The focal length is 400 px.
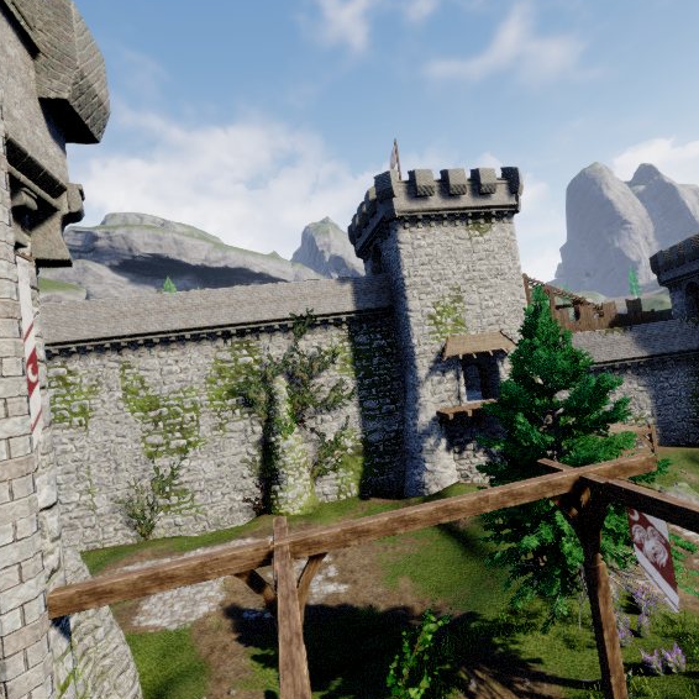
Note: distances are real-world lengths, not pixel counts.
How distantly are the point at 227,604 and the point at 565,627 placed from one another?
13613mm

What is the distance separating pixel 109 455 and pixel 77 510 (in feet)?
12.4

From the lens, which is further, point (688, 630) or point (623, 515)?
point (688, 630)

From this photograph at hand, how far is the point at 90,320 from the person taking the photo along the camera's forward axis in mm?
26335

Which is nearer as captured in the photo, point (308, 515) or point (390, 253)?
point (308, 515)

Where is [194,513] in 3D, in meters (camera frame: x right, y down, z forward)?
(-10.45, 11.00, 27.41)

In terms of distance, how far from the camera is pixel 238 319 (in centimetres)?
2810

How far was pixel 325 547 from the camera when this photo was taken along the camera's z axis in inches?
273

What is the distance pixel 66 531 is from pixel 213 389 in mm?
12276

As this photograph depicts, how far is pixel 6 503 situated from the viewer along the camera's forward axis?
484 cm

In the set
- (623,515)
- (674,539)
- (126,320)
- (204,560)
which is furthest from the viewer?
(126,320)

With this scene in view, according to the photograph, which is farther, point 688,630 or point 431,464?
point 431,464

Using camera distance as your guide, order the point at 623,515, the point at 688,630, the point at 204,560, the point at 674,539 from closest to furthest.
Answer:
the point at 204,560 → the point at 674,539 → the point at 623,515 → the point at 688,630

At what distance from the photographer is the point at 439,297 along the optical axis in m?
28.4

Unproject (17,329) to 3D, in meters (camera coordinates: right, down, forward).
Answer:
(-4.23, -0.27, 5.18)

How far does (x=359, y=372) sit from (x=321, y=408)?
393cm

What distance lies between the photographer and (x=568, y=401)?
410 inches

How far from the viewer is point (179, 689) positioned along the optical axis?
44.2 feet

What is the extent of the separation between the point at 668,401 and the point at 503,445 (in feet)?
97.2

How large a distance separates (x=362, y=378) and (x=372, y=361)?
153 cm

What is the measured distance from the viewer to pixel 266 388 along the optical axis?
28470 mm

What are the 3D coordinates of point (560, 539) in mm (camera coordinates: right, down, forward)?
(5348, 4788, 10006)

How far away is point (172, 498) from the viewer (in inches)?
1070
